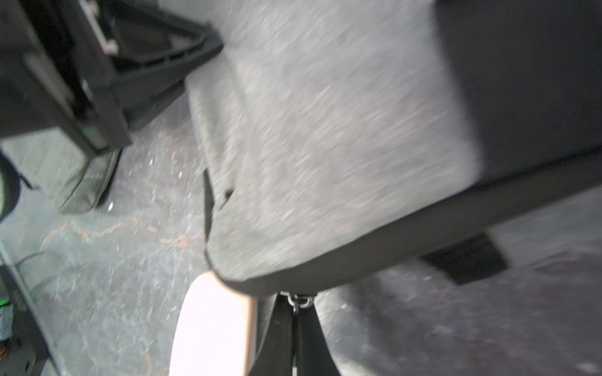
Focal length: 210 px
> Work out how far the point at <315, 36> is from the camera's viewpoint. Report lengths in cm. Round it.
The point at <315, 36> sits about 11 cm away.
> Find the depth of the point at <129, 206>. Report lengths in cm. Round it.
22 cm.
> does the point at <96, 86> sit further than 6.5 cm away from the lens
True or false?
True
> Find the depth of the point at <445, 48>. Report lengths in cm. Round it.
It's 8 cm away.
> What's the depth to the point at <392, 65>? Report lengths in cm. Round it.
Maybe 9 cm.
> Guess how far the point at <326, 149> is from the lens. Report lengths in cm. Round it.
It's roughly 8 cm from the lens.
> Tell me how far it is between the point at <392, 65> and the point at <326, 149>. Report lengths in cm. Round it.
Roughly 4 cm in a straight line.
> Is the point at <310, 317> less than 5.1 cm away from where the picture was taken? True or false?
False
